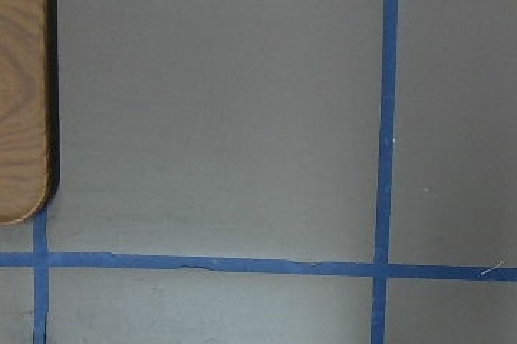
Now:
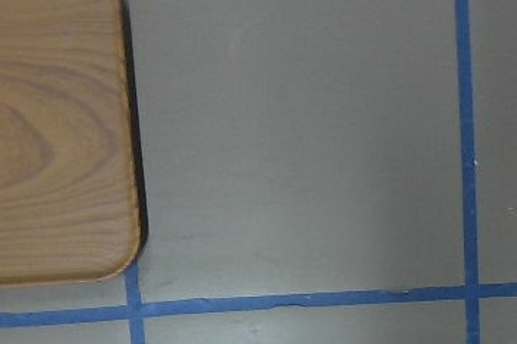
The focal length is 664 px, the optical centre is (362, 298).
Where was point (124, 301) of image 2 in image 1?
[30, 248]
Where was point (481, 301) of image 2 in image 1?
[389, 280]
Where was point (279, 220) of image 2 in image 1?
[192, 180]
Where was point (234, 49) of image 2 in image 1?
[159, 4]
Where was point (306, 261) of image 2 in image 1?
[216, 224]
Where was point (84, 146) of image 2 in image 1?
[1, 90]
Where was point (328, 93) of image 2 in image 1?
[250, 57]
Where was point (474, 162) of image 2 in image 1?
[393, 139]
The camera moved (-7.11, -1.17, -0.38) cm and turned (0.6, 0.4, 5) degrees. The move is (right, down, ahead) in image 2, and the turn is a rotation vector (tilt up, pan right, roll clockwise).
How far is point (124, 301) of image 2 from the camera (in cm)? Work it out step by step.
In image 1: (30, 248)
Lens distortion: small
With the camera's turn undone = (30, 248) rotated by (-0.6, -0.4, -5) degrees = (22, 284)
Disparity in x = 22 - 124 = -102 px
Pixels from centre = 22 - 362 = -340 px
Depth = (focal length * move right - pixels from centre * move ahead) / disparity = (664 * (-7.11) - (-340) * (-0.38)) / (-102) = (-4721.04 - 129.2) / (-102) = -4850.24 / (-102) = 47.6 cm
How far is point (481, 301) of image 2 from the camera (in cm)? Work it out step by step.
In image 1: (389, 280)
Lens distortion: small
With the camera's turn undone = (389, 280) rotated by (-0.6, -0.4, -5) degrees = (383, 285)
Disparity in x = 383 - 481 = -98 px
Pixels from centre = 383 - 362 = 21 px
Depth = (focal length * move right - pixels from centre * move ahead) / disparity = (664 * (-7.11) - 21 * (-0.38)) / (-98) = (-4721.04 - (-7.98)) / (-98) = -4713.06 / (-98) = 48.1 cm
